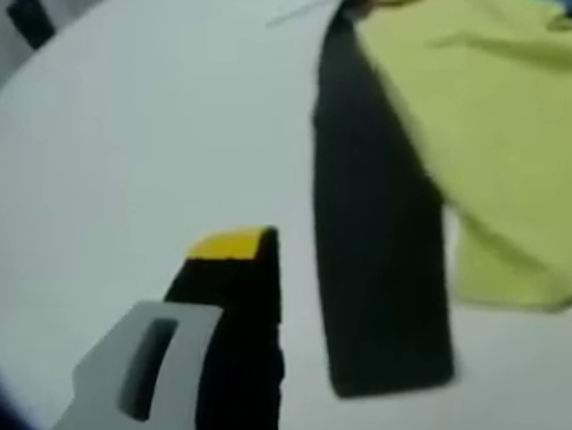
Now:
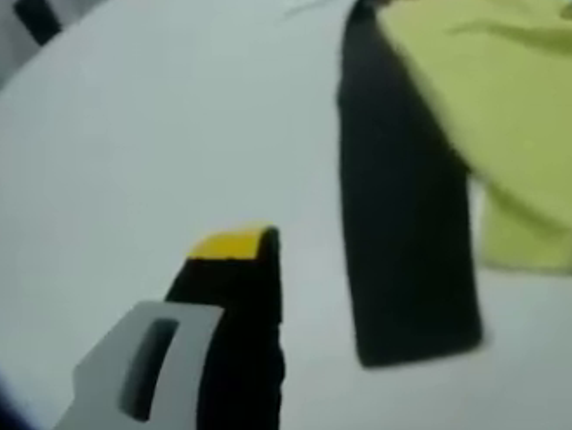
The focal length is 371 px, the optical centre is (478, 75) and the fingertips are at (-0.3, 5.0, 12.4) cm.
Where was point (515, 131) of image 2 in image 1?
[494, 156]
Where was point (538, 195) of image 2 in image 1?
[516, 227]
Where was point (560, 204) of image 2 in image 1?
[540, 236]
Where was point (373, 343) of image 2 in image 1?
[347, 373]
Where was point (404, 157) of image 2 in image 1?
[378, 182]
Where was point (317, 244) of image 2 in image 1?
[292, 267]
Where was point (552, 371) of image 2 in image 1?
[526, 407]
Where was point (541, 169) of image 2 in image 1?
[521, 198]
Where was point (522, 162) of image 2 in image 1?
[501, 190]
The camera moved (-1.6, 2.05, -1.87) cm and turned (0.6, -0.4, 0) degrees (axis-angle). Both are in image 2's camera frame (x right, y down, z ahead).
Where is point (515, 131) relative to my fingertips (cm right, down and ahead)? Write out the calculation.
In image 1: (494, 156)
Lens distortion: small
Corrected for the turn = (494, 156) rotated by (-0.6, 0.4, 0) degrees = (497, 160)
Disparity in y = 160 - 131 = 29 px
Pixels from centre = 160 - 75 = 85 px
Depth = (focal length × move down - pixels from centre × move ahead) / disparity = (371 × 2.05 - 85 × (-1.87)) / 29 = (760.55 - (-158.95)) / 29 = 919.5 / 29 = 31.7 cm
Right of the camera = (x - centre x) × depth / focal length = (515 - 478) × 31.7 / 371 = 3.2 cm
Down from the camera = (y - centre y) × depth / focal length = (131 - 75) × 31.7 / 371 = 4.8 cm
From the fingertips = (right, down, depth) - fingertips = (3.2, 4.8, 31.7) - (-0.3, 5.0, 12.4) = (3.5, -0.2, 19.3) cm
Between the fingers? no
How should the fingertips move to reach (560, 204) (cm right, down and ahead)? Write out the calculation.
In image 1: (540, 236)
Lens distortion: too large to triangulate
Estimated depth ≈ 26.1 cm
Right of the camera ≈ 6.2 cm
Down from the camera ≈ 9.7 cm
From the fingertips = (right, down, depth) - fingertips = (6.2, 9.7, 26.1) - (-0.3, 5.0, 12.4) = (6.5, 4.7, 13.7) cm
Between the fingers? no
